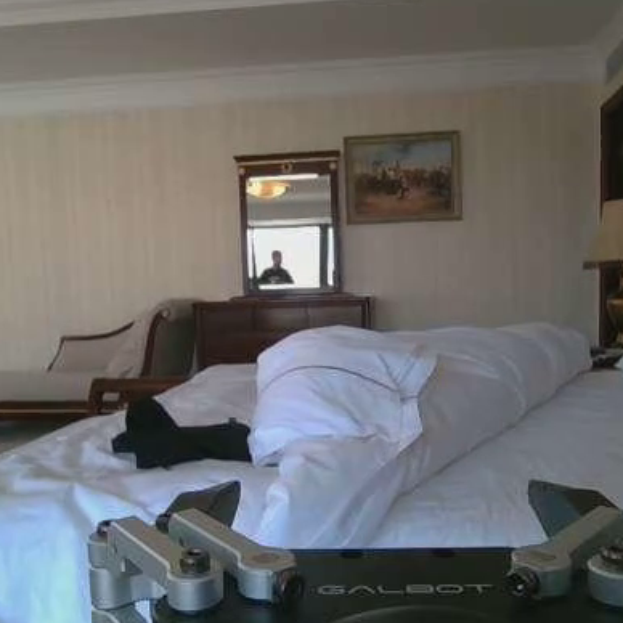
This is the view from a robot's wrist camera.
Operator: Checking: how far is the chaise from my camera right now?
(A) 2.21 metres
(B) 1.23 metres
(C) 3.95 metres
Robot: C
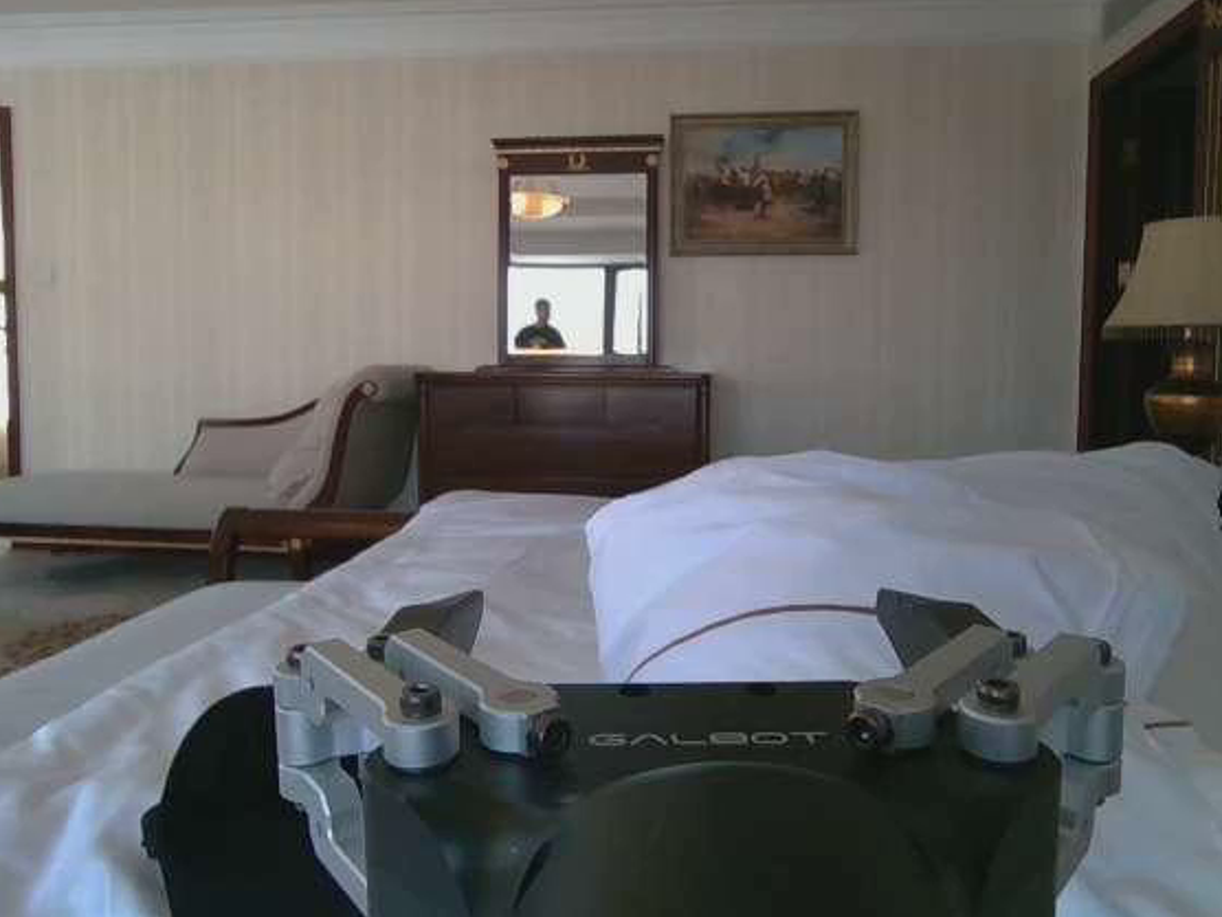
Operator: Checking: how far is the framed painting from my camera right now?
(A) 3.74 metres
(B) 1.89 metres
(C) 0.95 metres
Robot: A
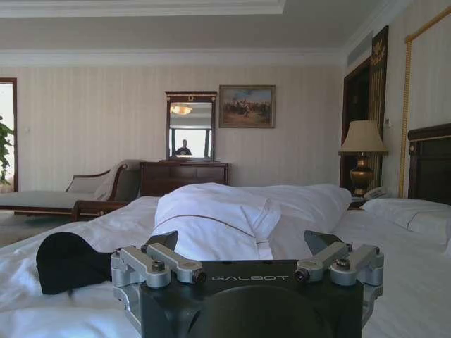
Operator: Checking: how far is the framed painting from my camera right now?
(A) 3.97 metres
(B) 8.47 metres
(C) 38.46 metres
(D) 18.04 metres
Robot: A
